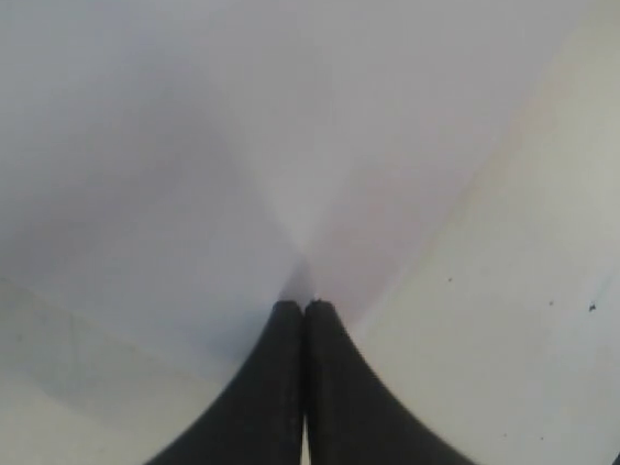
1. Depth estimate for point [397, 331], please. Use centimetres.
I'd say 14.3 centimetres.
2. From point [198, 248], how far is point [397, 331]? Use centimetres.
6.1 centimetres or so.
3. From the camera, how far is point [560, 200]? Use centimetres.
Depth: 16.3 centimetres.
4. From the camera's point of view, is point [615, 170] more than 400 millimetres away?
no
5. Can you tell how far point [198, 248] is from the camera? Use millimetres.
That's 108 millimetres.
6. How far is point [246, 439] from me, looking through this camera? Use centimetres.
Around 7.0 centimetres.
